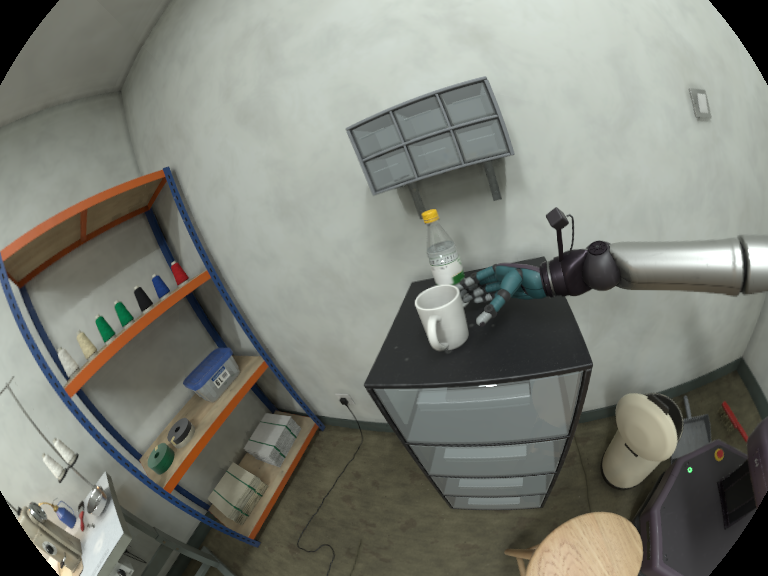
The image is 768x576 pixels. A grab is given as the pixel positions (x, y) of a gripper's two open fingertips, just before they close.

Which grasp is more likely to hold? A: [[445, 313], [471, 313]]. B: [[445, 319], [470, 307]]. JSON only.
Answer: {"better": "A", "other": "finger_hits_object"}

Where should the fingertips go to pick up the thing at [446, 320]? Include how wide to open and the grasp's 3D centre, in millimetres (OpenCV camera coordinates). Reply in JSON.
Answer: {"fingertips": [[424, 333], [469, 308]], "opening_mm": 90, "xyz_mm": [106, 54, 421]}

